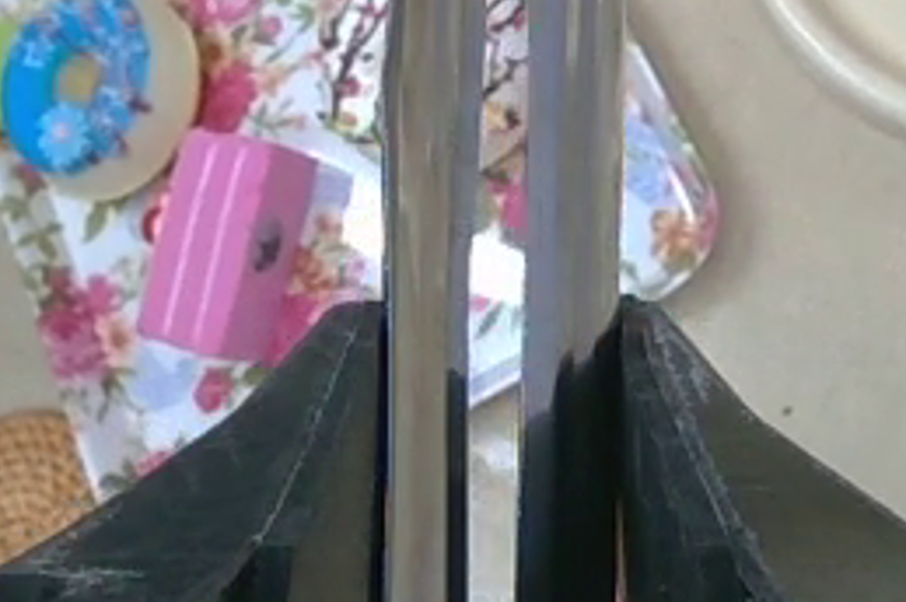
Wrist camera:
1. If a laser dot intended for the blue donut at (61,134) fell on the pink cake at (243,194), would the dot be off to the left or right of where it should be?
right
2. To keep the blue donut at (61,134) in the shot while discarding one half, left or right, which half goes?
right
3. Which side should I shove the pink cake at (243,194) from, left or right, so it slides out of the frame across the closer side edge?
right
